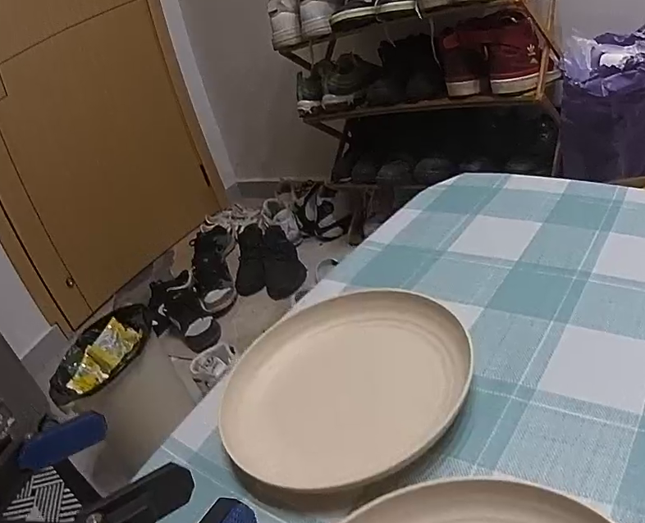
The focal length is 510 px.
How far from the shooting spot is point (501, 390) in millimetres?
325

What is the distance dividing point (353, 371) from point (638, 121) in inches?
29.88

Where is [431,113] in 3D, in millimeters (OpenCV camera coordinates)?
(266, -400, 1286)

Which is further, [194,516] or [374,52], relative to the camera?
[374,52]

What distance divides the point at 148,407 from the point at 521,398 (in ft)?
2.55

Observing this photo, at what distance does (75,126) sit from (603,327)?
189.9 cm

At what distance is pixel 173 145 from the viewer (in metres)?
2.03

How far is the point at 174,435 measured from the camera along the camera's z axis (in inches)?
15.93

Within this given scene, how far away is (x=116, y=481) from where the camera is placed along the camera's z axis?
3.372ft

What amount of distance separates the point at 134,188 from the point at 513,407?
190.5 cm

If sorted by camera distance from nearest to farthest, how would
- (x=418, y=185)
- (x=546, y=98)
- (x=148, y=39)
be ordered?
(x=546, y=98) → (x=418, y=185) → (x=148, y=39)

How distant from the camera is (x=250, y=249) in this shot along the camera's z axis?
1.55 m

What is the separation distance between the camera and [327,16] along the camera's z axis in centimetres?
108.6

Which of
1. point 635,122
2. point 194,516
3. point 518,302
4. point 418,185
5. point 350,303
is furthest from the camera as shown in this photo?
point 418,185

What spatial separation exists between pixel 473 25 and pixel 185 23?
1430 millimetres

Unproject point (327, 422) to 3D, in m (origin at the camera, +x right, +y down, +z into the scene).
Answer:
(0.002, 0.116, 0.355)

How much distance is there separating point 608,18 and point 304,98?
0.76 metres

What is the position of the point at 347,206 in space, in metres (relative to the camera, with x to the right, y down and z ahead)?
(0.073, -0.169, 1.571)

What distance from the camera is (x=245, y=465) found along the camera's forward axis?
32.1 centimetres

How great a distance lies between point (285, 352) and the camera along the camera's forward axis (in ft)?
1.41

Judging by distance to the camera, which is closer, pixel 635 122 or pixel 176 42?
pixel 635 122

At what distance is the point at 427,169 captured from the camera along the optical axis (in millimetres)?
1192

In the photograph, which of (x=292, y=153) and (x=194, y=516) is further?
(x=292, y=153)
